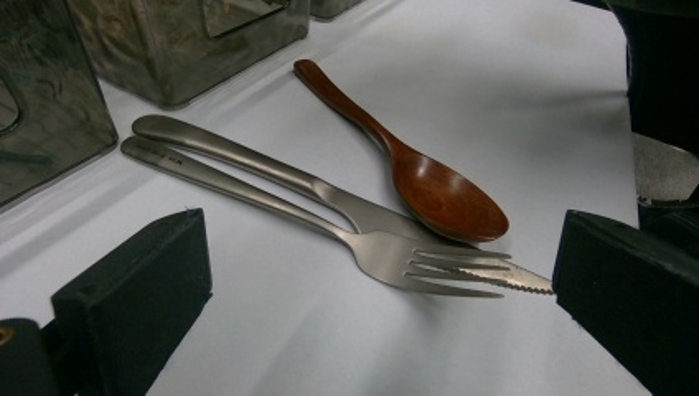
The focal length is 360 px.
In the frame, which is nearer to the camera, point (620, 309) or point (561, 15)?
point (620, 309)

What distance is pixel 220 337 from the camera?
12.9 centimetres

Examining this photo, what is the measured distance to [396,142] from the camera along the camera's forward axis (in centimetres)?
20.3

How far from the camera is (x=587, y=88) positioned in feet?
1.013

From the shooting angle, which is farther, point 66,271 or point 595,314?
point 66,271

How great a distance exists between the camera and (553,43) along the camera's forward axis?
0.367 metres

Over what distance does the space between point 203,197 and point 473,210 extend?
0.427ft

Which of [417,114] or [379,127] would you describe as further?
[417,114]

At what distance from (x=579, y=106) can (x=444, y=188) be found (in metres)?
0.186

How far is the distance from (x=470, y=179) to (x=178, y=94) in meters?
0.177

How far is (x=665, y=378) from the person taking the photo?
0.199ft

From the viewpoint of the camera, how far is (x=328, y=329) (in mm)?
137

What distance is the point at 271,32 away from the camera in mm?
255

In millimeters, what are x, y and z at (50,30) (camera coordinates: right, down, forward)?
(-117, -66, 139)

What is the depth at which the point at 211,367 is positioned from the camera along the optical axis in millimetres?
122

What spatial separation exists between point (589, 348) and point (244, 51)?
0.825ft

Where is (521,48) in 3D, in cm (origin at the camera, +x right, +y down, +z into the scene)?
(16.8, -14.7, 34.8)
